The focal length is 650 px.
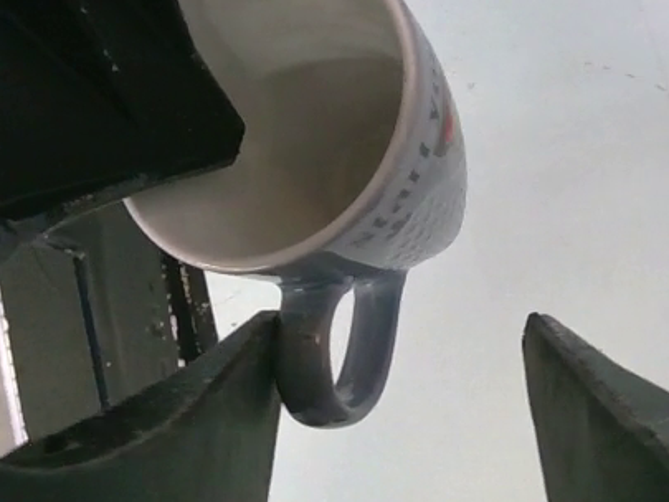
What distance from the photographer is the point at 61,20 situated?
0.347ft

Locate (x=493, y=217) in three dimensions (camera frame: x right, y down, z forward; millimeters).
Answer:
(97, -21, 388)

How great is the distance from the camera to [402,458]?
40.2cm

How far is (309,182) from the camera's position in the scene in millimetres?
184

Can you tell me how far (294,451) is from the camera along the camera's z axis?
41.9cm

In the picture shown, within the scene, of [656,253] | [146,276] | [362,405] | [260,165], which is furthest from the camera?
[146,276]

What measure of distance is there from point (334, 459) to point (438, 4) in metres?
0.293

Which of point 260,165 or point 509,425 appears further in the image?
point 509,425

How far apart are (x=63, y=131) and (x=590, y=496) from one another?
0.336ft

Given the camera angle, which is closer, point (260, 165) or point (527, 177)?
point (260, 165)

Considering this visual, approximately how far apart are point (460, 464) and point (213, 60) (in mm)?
318

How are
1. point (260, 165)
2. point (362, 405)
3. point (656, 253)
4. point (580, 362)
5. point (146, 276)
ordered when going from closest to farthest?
point (580, 362), point (362, 405), point (260, 165), point (656, 253), point (146, 276)

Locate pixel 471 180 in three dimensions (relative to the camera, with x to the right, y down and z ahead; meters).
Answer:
(0.084, -0.043, 0.390)

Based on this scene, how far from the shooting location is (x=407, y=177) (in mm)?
116

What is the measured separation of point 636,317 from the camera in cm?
36.8

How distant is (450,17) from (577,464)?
34.6cm

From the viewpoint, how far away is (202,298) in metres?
0.436

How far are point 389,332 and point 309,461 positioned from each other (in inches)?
10.98

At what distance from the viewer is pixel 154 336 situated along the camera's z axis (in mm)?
438

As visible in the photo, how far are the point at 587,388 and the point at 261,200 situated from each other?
102mm

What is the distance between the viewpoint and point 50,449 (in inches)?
3.11

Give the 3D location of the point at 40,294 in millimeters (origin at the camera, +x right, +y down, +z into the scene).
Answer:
(-194, 29, 455)

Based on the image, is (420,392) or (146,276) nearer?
(420,392)
